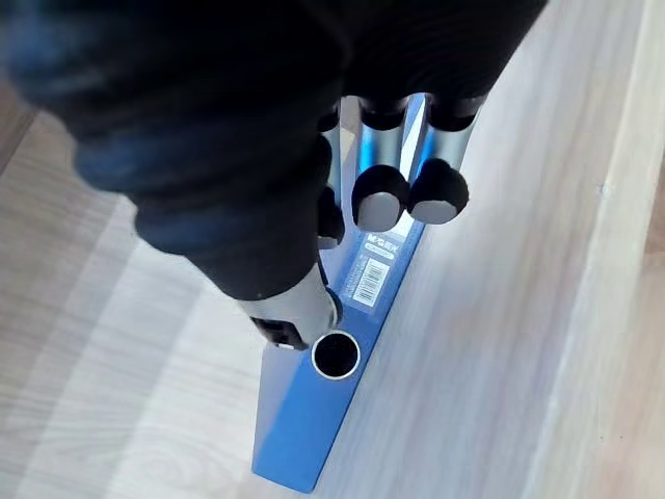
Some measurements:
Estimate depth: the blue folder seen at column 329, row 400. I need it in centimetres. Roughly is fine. 16cm.
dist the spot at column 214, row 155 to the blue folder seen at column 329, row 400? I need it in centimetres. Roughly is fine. 14cm.
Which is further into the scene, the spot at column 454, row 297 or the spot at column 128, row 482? The spot at column 128, row 482.
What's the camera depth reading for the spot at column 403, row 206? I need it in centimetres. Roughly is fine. 12cm.
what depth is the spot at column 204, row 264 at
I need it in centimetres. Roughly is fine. 7cm.
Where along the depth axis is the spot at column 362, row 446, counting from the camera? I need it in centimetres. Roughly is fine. 16cm.
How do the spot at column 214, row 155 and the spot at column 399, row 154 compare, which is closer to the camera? The spot at column 214, row 155.
